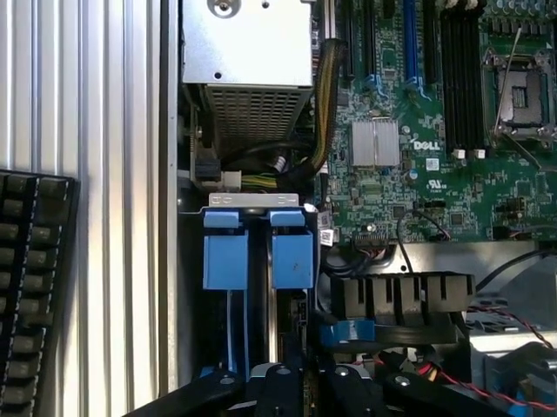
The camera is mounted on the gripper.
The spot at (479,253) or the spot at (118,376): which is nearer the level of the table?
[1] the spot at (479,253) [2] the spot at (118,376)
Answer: 2
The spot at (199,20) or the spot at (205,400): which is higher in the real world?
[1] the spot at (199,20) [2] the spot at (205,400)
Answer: 2
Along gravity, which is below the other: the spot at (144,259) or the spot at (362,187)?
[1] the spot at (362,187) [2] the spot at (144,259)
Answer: 2
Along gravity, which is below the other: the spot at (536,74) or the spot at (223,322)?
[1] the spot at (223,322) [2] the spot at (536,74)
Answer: 2
